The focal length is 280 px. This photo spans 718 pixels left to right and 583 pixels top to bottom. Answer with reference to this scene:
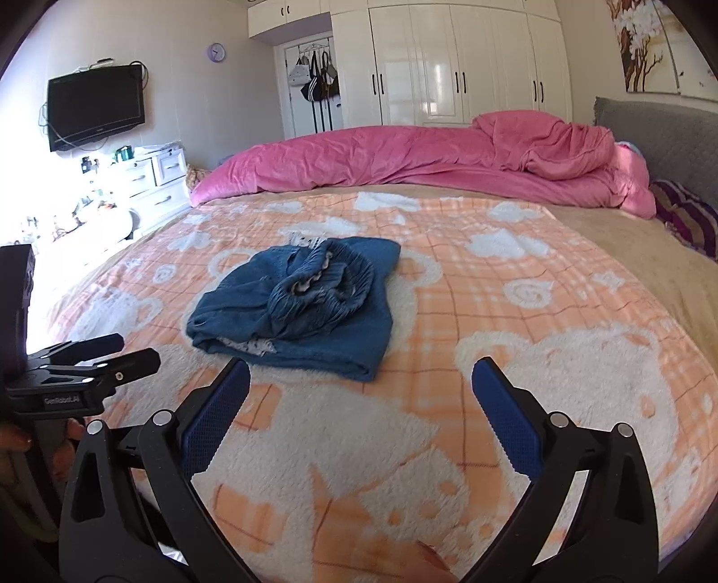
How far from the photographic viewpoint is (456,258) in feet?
1.209

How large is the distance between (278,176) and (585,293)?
912mm

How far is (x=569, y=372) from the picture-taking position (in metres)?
0.173

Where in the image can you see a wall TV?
[96,108]

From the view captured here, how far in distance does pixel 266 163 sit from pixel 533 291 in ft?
3.012

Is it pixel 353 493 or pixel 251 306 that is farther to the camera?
pixel 251 306

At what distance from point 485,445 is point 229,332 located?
20.5cm

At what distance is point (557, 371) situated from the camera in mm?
177

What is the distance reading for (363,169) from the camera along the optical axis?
0.833m

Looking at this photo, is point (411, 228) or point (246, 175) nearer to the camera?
point (411, 228)

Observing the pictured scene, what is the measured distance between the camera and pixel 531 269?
0.322m

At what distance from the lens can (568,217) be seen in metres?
0.510

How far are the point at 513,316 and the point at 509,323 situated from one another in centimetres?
1.3

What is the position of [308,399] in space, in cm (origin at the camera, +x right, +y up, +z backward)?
(-3.8, -8.6, -19.6)

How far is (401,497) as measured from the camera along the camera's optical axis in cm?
12.6

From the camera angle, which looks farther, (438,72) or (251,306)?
(438,72)

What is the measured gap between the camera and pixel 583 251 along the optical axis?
1.165 ft

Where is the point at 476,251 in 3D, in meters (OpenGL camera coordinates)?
(0.175, 0.051, -0.383)
